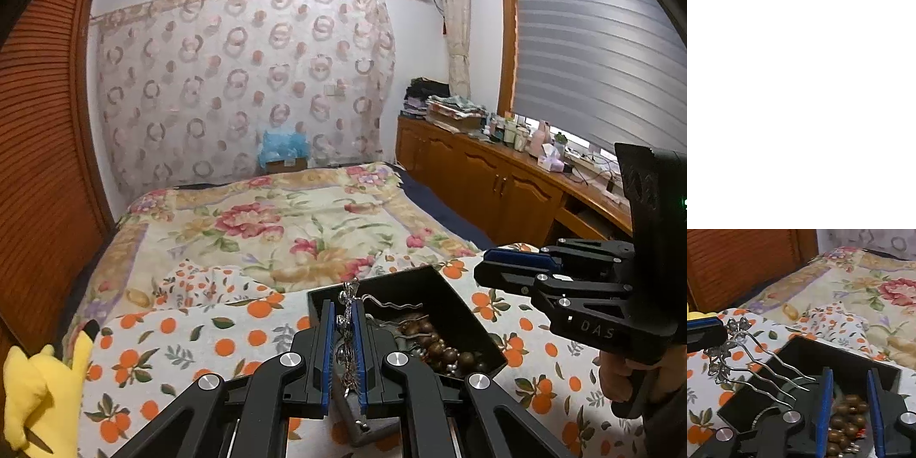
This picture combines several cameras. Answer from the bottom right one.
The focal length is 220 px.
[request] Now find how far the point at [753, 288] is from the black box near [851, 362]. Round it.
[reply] 96 cm
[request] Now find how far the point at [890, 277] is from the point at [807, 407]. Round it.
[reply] 114 cm
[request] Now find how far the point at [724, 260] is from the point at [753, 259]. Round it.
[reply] 18 cm
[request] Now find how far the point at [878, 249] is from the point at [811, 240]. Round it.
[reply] 68 cm
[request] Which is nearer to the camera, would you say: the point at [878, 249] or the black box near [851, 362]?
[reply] the black box near [851, 362]
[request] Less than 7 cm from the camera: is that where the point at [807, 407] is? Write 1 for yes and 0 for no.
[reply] 0
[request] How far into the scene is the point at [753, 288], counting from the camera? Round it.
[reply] 109 cm
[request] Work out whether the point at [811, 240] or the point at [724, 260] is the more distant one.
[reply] the point at [811, 240]
